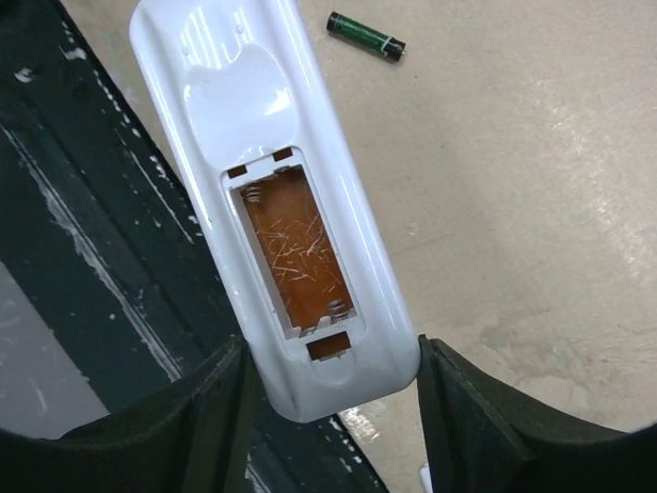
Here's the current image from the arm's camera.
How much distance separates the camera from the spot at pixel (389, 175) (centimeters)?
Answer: 25.9
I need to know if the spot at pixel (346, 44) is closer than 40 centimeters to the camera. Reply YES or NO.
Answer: YES
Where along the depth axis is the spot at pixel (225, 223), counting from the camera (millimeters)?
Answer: 130
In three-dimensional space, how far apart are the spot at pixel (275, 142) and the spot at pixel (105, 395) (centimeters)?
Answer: 22.4
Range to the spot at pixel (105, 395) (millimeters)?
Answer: 277
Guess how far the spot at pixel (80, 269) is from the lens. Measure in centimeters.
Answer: 27.0
